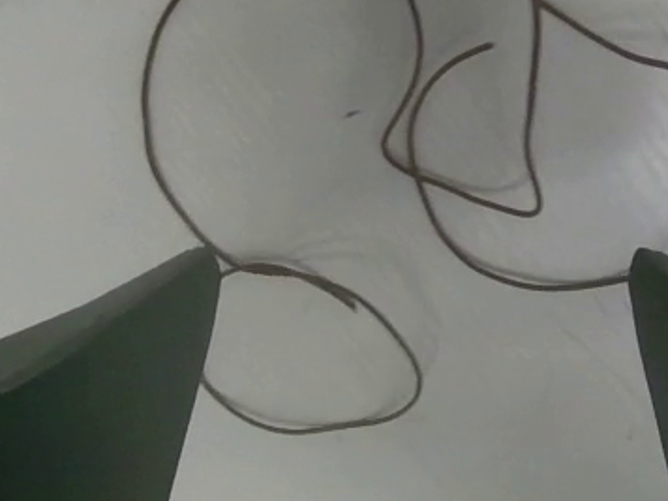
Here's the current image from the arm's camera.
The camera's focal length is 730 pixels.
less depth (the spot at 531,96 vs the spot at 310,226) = The spot at 531,96
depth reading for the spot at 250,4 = 23 centimetres
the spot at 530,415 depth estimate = 26 centimetres
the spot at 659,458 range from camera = 26 centimetres
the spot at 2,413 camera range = 8 centimetres
